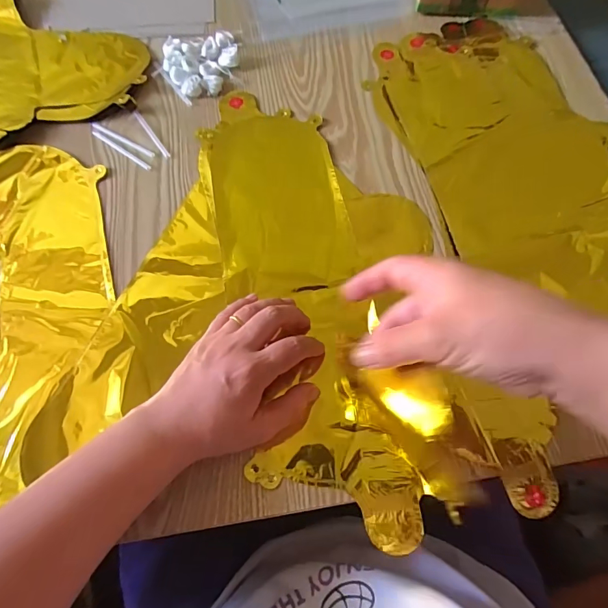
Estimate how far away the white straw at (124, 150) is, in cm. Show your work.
Endpoints: (91, 131), (150, 169)
Actual size ~ 7.3 cm
Apparent size = sqrt((150 - 91)**2 + (169 - 131)**2) = 70 px
Focal length ~ 410 px
Distance = focal length * actual size / apparent size = 410 * 7.3 / 70 = 42.8 cm
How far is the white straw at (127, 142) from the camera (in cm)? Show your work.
Endpoints: (91, 124), (155, 156)
Actual size ~ 7.4 cm
Apparent size = sqrt((155 - 91)**2 + (156 - 124)**2) = 72 px
Distance = focal length * actual size / apparent size = 410 * 7.4 / 72 = 42.1 cm
